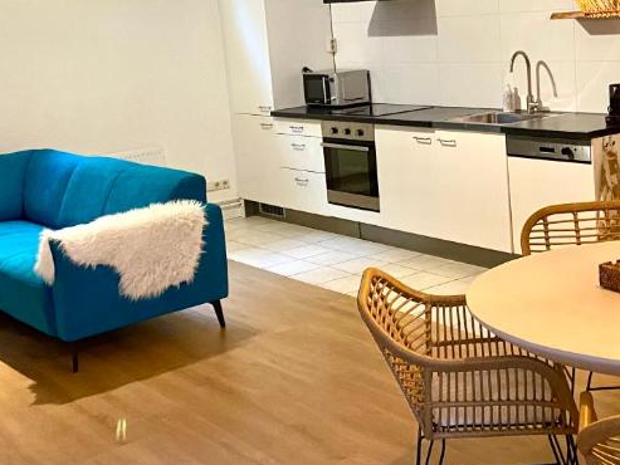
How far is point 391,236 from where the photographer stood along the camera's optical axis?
644cm

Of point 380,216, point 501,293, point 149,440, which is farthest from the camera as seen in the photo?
point 380,216

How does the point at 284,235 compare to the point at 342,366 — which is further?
the point at 284,235

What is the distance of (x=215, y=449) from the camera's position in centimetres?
365

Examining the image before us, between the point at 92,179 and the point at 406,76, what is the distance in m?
2.29

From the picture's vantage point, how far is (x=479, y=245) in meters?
5.54

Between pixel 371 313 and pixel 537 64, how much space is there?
336 centimetres

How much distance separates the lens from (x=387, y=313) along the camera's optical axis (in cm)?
277

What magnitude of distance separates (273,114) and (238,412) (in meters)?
3.43

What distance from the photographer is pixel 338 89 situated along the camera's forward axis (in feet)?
22.7

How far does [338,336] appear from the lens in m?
4.71

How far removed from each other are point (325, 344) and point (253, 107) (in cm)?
309

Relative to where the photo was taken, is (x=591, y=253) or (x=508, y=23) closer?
(x=591, y=253)

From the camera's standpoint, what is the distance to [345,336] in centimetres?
470

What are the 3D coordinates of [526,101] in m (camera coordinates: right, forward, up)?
(1.28, 5.65, 0.78)

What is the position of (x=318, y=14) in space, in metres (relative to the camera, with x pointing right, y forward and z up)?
(0.07, 7.13, 1.61)

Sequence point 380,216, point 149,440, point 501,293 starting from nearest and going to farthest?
point 501,293 → point 149,440 → point 380,216

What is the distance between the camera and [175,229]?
4.57 m

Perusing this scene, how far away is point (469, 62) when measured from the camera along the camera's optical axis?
6010 mm

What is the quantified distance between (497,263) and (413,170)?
0.78 m

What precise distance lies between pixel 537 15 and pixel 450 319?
3005 mm

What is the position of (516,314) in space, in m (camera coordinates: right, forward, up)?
(0.51, 2.39, -0.20)

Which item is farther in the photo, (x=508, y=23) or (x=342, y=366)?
(x=508, y=23)
